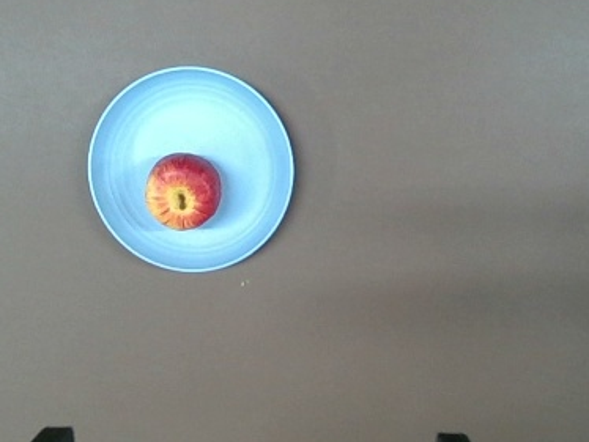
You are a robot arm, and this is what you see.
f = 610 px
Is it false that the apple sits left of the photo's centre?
no
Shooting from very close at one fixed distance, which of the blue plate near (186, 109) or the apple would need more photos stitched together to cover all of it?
the blue plate
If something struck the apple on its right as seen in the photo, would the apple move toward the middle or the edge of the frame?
the edge
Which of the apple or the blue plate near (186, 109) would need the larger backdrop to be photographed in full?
the blue plate
